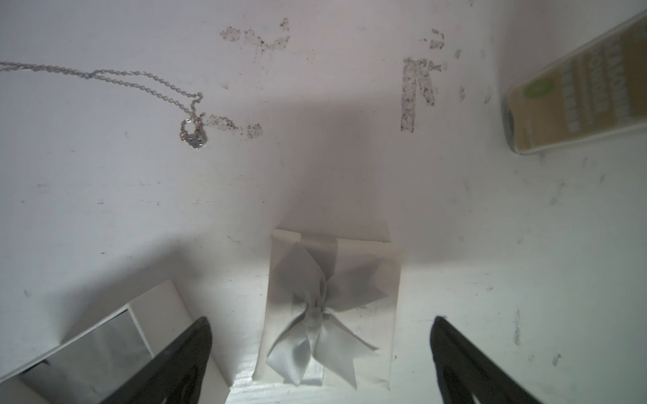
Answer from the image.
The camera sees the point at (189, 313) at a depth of 135 millimetres.
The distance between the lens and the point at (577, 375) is 150 millimetres.
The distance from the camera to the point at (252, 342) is 137 millimetres.
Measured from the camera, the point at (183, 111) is 137 millimetres away.
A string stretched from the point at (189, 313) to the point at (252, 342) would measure 41 millimetres.
